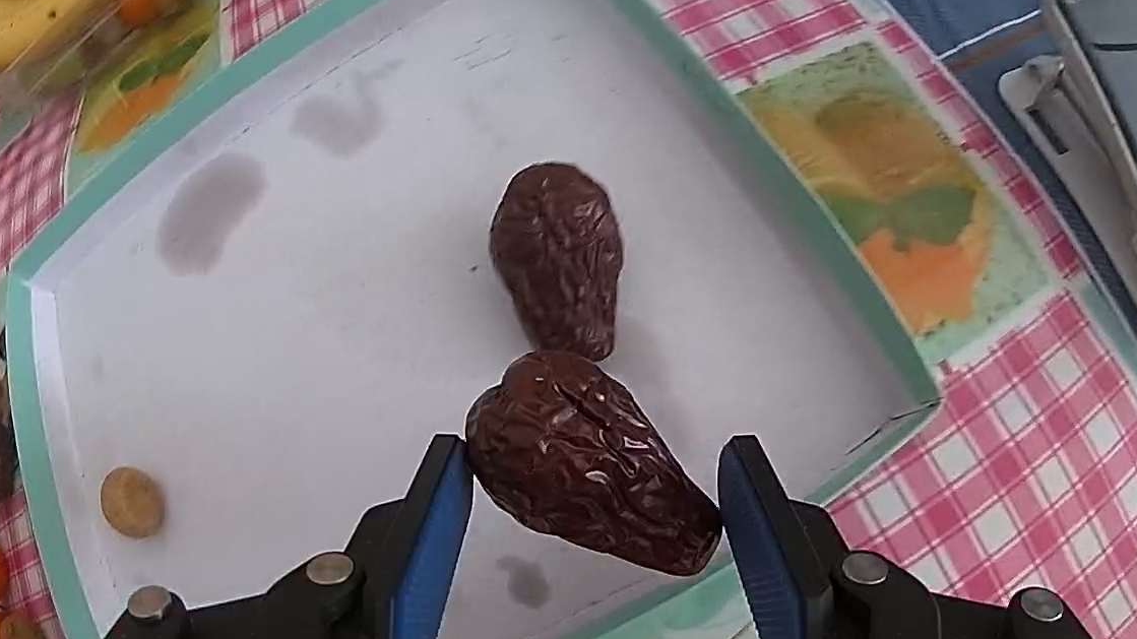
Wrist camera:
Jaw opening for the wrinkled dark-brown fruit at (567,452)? 28 millimetres
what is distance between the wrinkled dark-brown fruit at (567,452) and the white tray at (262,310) 150 millimetres
